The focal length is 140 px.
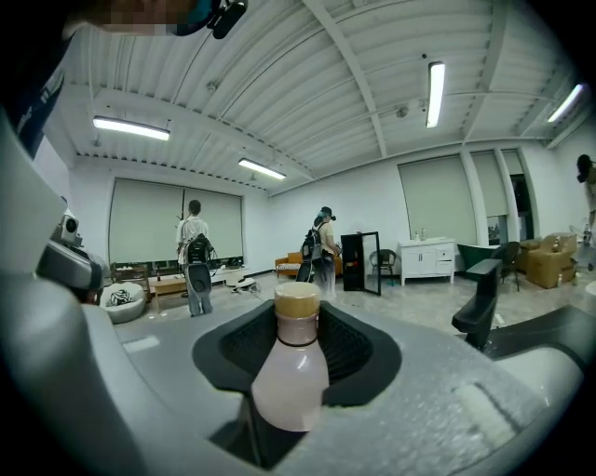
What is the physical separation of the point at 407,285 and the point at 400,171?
2.37 metres

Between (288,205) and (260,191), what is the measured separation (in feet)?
3.72

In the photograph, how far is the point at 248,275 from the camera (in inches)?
159.80

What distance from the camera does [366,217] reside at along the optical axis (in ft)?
9.83

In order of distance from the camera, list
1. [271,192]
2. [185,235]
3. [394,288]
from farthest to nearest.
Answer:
[271,192] > [394,288] > [185,235]

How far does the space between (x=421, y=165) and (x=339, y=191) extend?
1.99 m

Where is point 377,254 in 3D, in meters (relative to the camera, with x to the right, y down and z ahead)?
(1.209, 0.325, 1.974)

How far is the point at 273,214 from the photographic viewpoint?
4790 mm

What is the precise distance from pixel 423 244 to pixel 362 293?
1.33 m

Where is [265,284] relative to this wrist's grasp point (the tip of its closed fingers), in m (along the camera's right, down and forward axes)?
(-0.781, 1.188, 3.157)

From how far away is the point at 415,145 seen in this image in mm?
2086

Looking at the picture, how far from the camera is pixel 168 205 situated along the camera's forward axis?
258.6 cm

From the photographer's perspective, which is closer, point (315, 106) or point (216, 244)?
point (315, 106)

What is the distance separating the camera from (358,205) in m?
3.10

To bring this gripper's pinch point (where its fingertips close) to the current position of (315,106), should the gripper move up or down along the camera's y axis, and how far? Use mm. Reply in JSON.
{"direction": "up", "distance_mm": 1824}

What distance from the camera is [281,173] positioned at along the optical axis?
2932 millimetres

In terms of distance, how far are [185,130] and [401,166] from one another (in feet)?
13.72

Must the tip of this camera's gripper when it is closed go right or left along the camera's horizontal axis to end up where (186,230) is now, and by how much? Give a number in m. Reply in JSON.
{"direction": "left", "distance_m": 1.432}

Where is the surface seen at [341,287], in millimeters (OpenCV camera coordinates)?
(841, 1074, 2595)

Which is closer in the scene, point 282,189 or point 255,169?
point 255,169

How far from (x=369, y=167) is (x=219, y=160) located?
3.38 metres

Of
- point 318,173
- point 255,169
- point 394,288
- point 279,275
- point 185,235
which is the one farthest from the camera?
point 279,275

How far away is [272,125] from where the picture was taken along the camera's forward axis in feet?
6.22

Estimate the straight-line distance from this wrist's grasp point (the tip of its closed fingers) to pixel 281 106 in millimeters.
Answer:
2305

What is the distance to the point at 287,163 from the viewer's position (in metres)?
2.81

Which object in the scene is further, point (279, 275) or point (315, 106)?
point (279, 275)

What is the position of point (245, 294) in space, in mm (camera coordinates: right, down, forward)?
(-1059, 1228, 2593)
